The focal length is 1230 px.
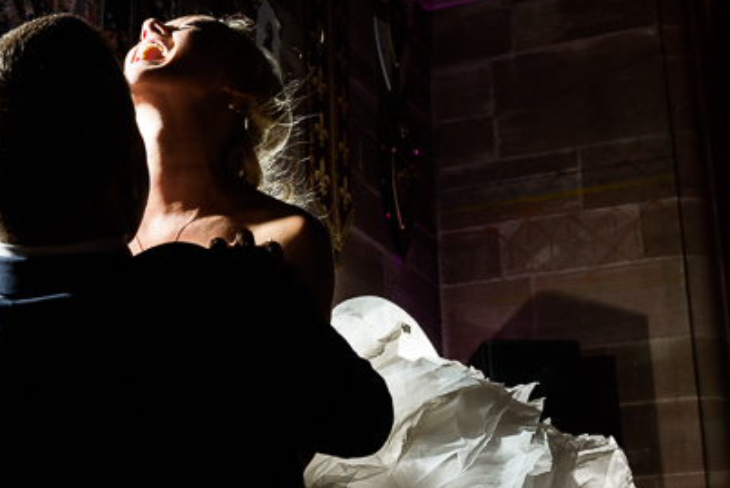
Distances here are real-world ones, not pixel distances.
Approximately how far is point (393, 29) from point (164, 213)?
16.9 ft

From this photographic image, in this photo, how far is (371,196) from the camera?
20.9 ft

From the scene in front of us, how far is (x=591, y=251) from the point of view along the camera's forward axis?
6826 mm

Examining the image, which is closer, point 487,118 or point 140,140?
point 140,140

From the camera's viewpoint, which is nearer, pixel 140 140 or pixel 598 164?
pixel 140 140

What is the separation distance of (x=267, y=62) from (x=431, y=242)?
5.30 metres

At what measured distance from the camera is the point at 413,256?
6766mm

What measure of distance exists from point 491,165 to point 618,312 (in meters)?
1.19

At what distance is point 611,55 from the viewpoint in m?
7.12

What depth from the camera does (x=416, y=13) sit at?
7400 mm

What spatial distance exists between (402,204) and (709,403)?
1.93 metres

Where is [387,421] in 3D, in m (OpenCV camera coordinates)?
(0.02, 0.18, 1.21)

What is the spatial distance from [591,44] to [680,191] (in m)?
1.08

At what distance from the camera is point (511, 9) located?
7.47m

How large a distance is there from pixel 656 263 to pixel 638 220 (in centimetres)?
28

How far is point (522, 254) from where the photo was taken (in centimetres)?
701

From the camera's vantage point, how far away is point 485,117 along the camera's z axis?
7.33m

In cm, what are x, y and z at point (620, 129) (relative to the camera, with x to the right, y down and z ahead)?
(144, -64, 694)

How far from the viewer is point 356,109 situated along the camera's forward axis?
6.31 m

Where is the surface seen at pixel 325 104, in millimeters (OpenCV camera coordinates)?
(-182, -659, 5850)
